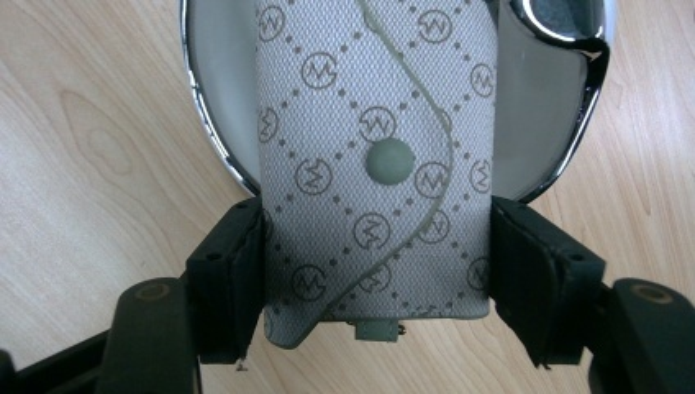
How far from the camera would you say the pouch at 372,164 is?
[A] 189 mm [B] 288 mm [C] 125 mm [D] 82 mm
D
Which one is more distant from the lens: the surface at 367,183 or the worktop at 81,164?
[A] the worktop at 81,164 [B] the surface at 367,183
A
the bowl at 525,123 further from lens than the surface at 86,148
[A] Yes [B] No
B
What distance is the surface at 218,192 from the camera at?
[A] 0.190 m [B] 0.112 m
A
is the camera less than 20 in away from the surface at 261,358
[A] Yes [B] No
A
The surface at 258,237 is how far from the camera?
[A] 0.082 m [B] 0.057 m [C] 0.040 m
A
